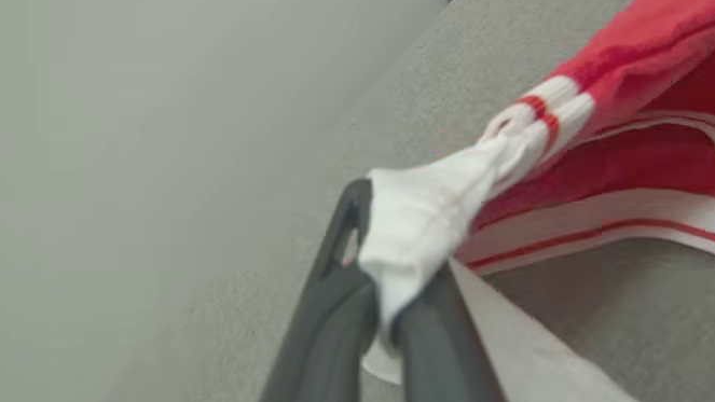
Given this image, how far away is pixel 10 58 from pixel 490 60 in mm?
481

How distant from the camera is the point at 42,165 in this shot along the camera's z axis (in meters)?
0.59

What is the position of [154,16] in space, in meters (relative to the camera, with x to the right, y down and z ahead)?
(-0.214, -0.195, 0.554)

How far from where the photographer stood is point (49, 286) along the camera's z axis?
67.1 centimetres

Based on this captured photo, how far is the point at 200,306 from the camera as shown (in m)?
0.38

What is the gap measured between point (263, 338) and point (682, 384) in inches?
8.48

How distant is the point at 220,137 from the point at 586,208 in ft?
1.71

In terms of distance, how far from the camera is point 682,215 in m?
0.18

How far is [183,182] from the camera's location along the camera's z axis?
665 mm

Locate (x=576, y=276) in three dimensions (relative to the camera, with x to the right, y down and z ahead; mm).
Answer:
(84, 29, 201)

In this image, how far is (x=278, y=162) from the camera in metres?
0.70

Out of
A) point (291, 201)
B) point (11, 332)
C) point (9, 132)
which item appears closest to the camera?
point (291, 201)

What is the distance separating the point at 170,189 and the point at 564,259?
0.55 metres

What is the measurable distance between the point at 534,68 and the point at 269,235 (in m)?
0.20

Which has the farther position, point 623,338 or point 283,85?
point 283,85

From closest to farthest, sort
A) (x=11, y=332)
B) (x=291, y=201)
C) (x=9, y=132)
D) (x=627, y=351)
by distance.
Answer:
(x=627, y=351) → (x=291, y=201) → (x=9, y=132) → (x=11, y=332)

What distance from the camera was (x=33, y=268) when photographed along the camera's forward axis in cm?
65.1

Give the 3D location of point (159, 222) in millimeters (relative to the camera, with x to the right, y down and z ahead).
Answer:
(-249, 26, 682)

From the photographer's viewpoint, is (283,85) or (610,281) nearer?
(610,281)

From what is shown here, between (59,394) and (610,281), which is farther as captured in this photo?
(59,394)

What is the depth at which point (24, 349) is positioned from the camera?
70.9 centimetres

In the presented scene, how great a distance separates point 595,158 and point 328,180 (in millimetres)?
184

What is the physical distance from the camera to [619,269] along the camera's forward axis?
19.1 cm
